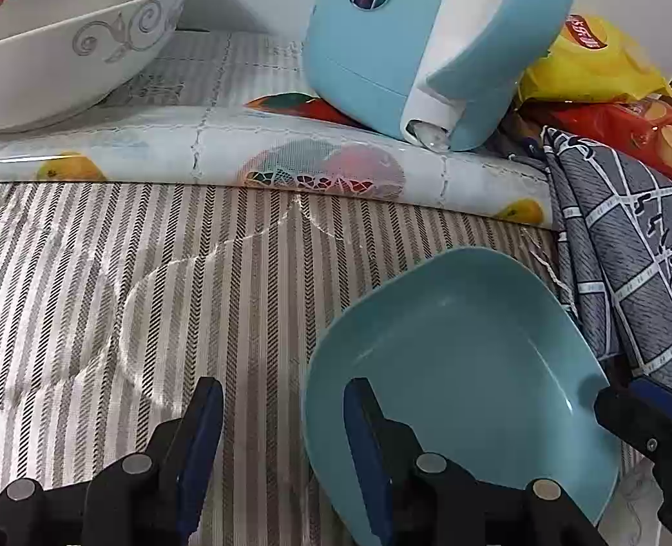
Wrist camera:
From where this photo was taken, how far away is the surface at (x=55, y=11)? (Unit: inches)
Around 4.4 inches

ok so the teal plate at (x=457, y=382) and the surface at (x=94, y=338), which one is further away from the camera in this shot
The teal plate at (x=457, y=382)

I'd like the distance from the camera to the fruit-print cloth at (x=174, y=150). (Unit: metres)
Around 0.162 metres

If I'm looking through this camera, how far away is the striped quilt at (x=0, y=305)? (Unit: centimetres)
Around 12.4 centimetres

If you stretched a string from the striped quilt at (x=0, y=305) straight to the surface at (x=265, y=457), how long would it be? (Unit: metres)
Around 0.131 metres

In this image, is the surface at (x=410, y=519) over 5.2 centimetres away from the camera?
Yes

